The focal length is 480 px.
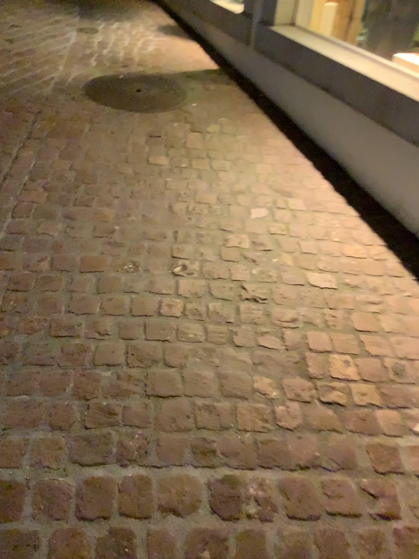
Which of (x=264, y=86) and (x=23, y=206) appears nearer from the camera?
(x=23, y=206)

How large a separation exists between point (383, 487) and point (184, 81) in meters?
3.06

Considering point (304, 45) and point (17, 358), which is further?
point (304, 45)

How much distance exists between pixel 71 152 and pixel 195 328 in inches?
54.3

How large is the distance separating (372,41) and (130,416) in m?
2.86

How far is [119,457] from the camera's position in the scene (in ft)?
4.12

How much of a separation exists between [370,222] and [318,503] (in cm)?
146

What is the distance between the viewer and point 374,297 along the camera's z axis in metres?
1.92

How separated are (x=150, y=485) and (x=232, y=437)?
263 millimetres

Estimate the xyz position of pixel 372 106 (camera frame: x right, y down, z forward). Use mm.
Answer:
(793, -840, 2329)

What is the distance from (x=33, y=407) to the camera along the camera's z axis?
1.34 meters

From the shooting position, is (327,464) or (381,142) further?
(381,142)

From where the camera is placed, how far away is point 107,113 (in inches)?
116

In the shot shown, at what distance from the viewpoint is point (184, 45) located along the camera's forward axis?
13.5ft

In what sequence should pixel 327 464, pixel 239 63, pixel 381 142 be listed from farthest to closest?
pixel 239 63, pixel 381 142, pixel 327 464

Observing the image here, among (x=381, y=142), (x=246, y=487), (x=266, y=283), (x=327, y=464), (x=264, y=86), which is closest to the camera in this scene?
(x=246, y=487)

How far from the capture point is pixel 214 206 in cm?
225

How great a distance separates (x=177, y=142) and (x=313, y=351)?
1571mm

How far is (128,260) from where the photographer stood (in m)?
1.88

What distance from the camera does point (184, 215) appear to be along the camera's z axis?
217cm

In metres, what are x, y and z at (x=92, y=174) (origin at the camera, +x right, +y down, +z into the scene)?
(-0.58, -0.52, 2.35)

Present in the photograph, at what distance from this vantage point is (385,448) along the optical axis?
4.58 feet

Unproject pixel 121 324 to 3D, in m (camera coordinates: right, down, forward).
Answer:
(-0.30, 0.15, 1.62)
